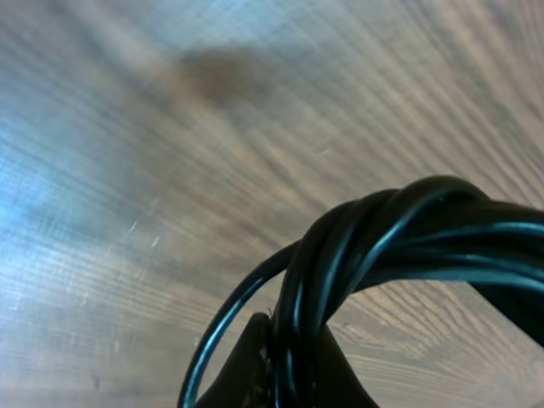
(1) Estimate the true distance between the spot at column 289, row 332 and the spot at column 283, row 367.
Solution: 0.8 centimetres
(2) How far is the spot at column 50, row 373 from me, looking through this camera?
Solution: 19.0 centimetres
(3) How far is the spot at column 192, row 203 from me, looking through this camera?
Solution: 16.4 centimetres
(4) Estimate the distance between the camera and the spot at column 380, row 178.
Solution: 19.6 centimetres
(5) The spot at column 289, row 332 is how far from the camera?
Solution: 8.3 centimetres
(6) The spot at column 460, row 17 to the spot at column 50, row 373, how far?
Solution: 26.0 centimetres
